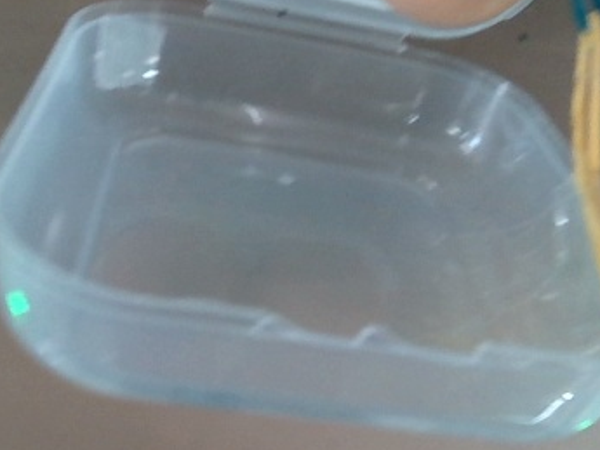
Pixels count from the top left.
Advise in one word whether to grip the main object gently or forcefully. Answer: Gently
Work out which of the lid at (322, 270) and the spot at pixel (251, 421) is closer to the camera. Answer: The lid at (322, 270)
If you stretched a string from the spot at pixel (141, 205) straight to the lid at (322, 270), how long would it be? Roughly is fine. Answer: 7 cm
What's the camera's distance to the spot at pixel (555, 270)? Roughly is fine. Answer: 27 cm
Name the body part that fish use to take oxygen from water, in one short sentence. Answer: Fish use their gills to take oxygen from water.
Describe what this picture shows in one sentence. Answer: An open, clear plastic container sits on a brownish surface, with a yellow and teal object partly visible at the right edge.
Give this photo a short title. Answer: Open see-through box
